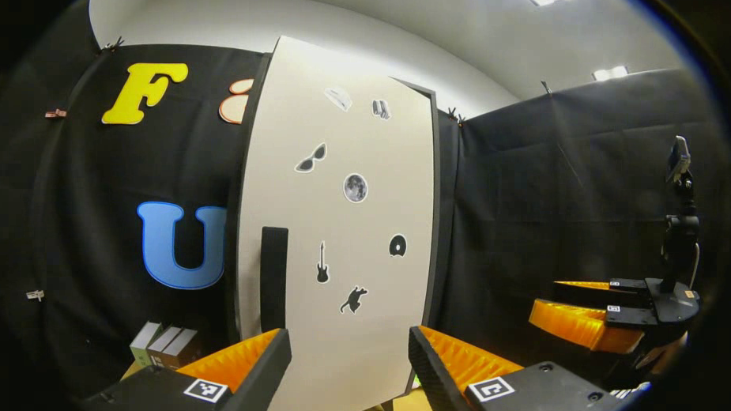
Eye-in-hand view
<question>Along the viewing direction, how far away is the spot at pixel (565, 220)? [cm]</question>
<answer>83.3 cm</answer>
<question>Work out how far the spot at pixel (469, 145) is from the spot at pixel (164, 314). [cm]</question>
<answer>168.8 cm</answer>
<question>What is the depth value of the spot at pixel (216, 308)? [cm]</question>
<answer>65.6 cm</answer>
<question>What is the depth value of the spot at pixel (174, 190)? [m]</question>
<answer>0.630 m</answer>
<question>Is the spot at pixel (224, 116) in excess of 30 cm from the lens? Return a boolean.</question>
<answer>true</answer>
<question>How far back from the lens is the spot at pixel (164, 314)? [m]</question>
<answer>0.557 m</answer>
